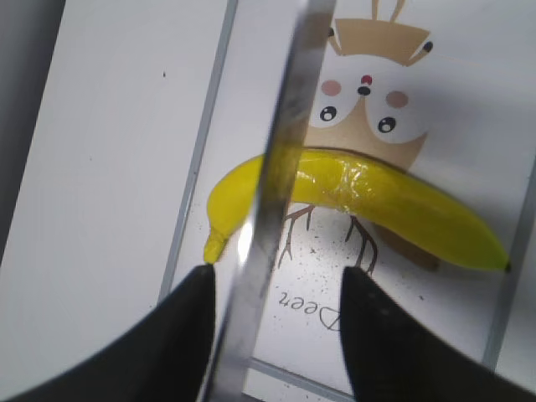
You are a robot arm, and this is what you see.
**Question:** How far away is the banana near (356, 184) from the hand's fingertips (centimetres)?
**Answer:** 13.3

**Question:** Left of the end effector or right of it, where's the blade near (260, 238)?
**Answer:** left

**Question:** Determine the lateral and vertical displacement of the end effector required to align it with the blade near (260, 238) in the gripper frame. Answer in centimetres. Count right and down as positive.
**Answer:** (-1.0, 6.1)

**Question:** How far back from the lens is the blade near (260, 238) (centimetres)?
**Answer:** 28.8

